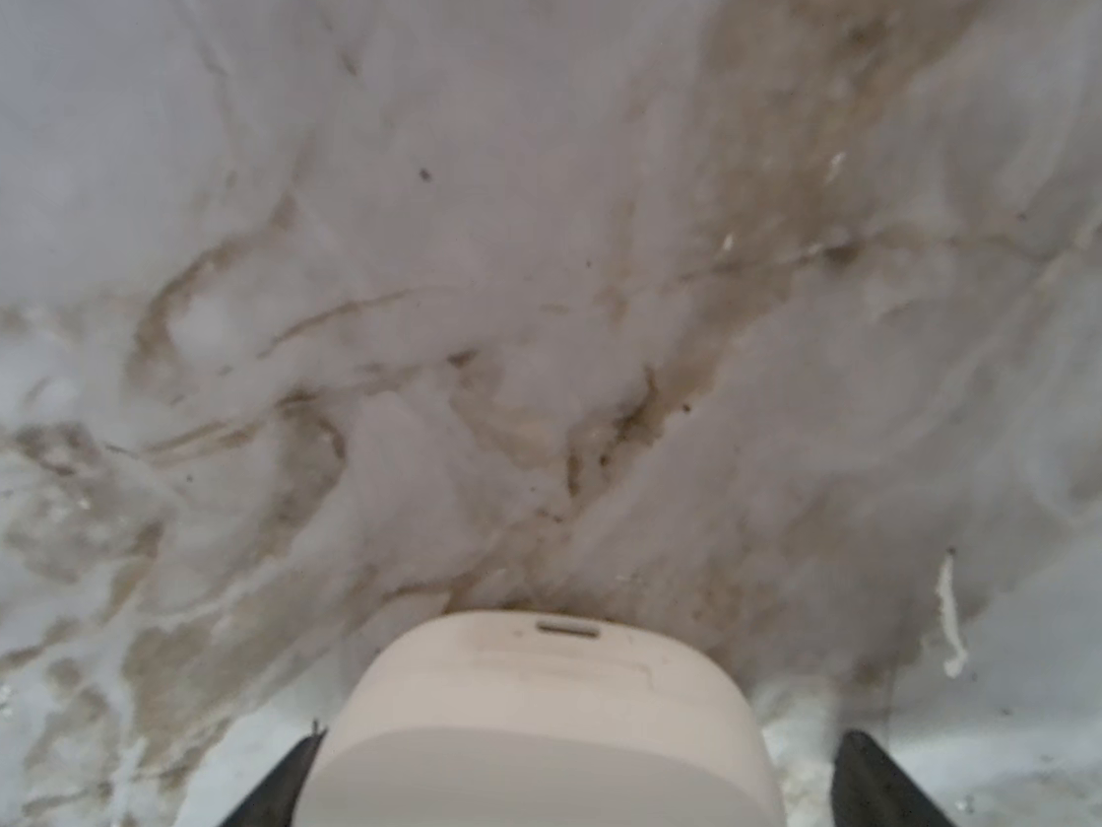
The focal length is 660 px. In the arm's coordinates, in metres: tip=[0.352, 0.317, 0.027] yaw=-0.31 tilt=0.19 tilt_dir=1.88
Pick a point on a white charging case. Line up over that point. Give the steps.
White charging case: at (537, 824)
Spot straight below the gripper: (576, 770)
Offset right in the image ~ -0.003 m
Offset up in the image ~ 0.012 m (as if seen from straight overhead; perspective puts the point's pixel below the landing spot)
Image right, in the arm's axes = (cos(yaw), sin(yaw)) = (cos(-0.31), sin(-0.31)) = (0.952, -0.305)
Image up, in the arm's axes = (-sin(yaw), cos(yaw)) = (0.305, 0.952)
Move = offset right * image right + offset up * image up = -0.003 * (0.952, -0.305) + 0.012 * (0.305, 0.952) = (0.001, 0.012) m
New position = tip + move = (0.352, 0.317) + (0.001, 0.012) = (0.353, 0.329) m
Length of the move = sqrt(0.001**2 + 0.012**2) = 0.012 m
Lined up to begin with (within 0.02 m)? 0.012 < 0.02, so yes
